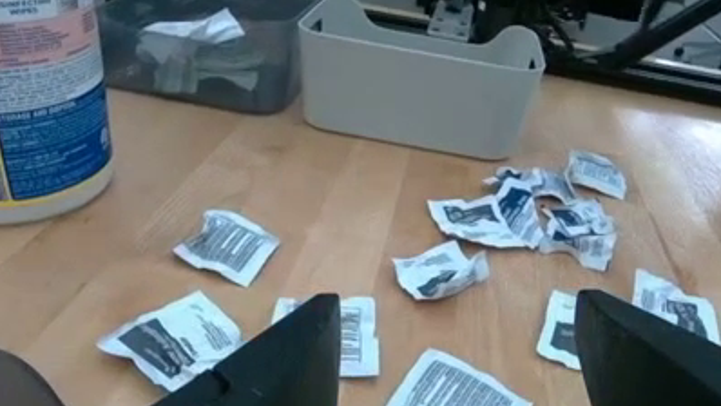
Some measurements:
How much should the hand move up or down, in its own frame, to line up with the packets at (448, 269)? 94 millimeters down
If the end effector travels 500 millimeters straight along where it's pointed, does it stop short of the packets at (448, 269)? No
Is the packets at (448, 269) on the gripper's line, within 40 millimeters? No
